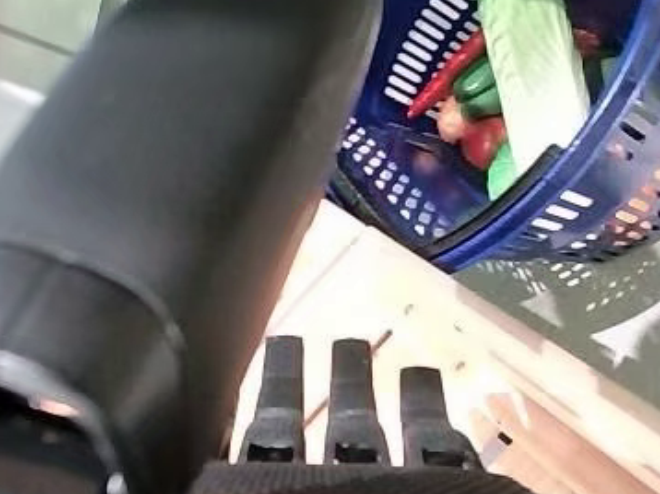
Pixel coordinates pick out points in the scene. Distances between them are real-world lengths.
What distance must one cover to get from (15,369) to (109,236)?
15 millimetres

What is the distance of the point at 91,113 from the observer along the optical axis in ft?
0.199

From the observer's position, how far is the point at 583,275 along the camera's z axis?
2.278ft

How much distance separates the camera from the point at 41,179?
55 millimetres

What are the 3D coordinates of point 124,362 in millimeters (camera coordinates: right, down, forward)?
(-20, 11, 52)

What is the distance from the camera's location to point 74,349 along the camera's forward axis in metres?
0.049

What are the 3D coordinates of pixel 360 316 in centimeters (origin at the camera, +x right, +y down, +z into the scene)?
(1.7, 4.1, 32.0)

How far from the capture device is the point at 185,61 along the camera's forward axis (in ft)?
0.219

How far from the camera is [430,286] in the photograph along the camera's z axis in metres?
0.278

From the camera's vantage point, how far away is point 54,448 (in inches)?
2.02

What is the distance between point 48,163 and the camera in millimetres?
56

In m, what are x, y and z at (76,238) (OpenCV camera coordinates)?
(-0.024, -0.001, 0.053)

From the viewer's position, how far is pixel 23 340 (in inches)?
1.88
